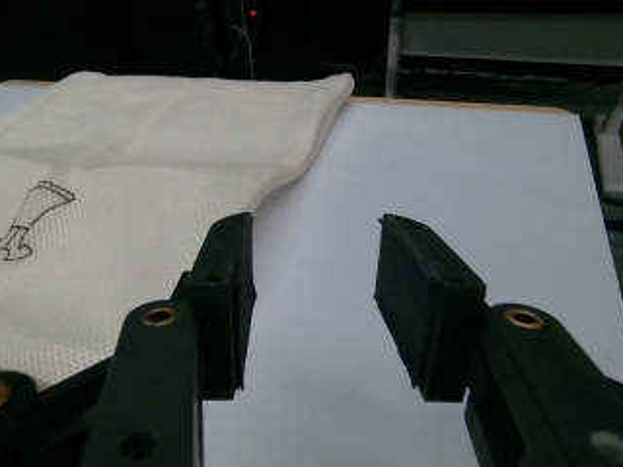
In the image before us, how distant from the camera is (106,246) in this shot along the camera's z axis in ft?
0.937

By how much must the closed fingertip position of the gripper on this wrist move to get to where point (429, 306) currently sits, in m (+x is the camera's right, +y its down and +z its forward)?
(0.021, 0.007, -0.035)

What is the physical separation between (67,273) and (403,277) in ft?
0.849

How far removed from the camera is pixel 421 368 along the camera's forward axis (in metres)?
0.082

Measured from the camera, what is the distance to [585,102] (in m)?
1.573

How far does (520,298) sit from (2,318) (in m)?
0.304

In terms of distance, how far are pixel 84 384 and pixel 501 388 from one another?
64 mm

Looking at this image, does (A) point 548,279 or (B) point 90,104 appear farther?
(B) point 90,104

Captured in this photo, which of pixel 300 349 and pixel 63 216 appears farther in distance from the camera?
pixel 63 216

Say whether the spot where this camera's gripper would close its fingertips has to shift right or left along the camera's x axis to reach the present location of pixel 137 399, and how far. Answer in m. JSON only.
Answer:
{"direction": "left", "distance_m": 0.023}

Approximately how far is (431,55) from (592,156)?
61.8cm

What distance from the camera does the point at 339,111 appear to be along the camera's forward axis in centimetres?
40.9

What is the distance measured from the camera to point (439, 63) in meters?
1.556

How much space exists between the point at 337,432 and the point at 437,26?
1.535 metres

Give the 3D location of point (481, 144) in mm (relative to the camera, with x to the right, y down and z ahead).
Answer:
(137, -72, 353)

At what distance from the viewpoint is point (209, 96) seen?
45.2cm

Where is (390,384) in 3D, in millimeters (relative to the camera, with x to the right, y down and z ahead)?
(38, 74, 211)

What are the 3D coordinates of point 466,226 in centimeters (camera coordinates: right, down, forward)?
(10.1, -0.5, 28.7)

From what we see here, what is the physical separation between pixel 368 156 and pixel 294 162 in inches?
2.49

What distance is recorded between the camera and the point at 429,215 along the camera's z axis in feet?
0.976

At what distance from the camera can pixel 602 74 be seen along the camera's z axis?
4.660 feet

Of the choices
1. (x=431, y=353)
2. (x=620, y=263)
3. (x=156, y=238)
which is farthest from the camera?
(x=620, y=263)

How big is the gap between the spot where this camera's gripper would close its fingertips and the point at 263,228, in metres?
0.188

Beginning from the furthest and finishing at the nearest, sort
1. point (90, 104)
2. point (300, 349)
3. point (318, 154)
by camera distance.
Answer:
point (90, 104)
point (318, 154)
point (300, 349)

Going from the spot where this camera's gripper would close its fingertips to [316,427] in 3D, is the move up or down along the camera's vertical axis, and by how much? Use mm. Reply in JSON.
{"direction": "down", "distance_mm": 84}

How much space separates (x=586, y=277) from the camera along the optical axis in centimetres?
25.1
